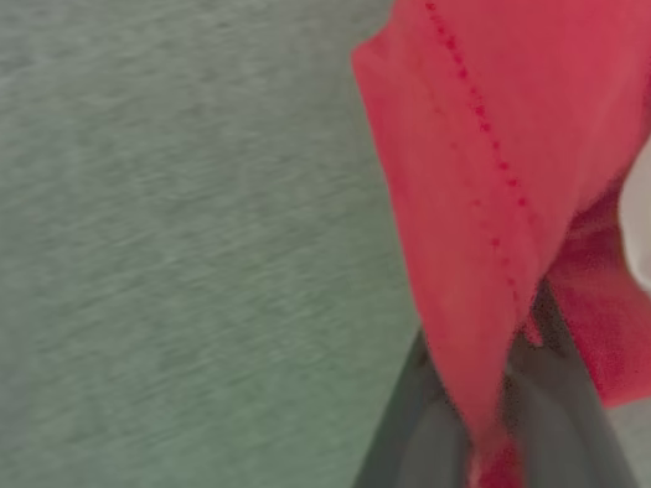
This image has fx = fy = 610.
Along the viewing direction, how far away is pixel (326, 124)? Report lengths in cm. 10.7 centimeters
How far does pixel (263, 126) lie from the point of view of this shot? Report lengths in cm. 10.9 centimeters
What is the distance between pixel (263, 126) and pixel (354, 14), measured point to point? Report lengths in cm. 2.5 centimeters
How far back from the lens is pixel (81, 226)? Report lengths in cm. 11.6 centimeters
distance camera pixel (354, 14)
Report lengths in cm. 10.3 centimeters
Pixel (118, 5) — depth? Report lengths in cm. 10.9 centimeters
